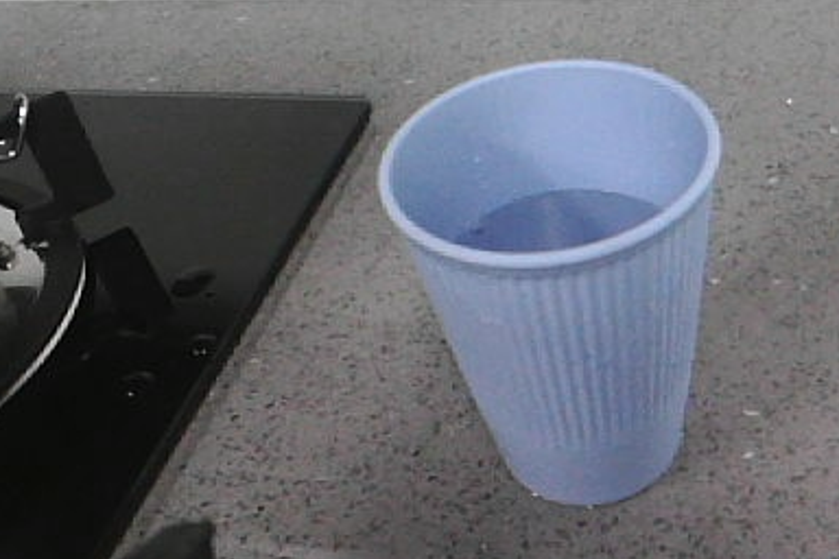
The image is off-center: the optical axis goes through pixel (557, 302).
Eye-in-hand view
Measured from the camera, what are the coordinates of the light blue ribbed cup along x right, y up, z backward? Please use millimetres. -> (1, 7, -227)
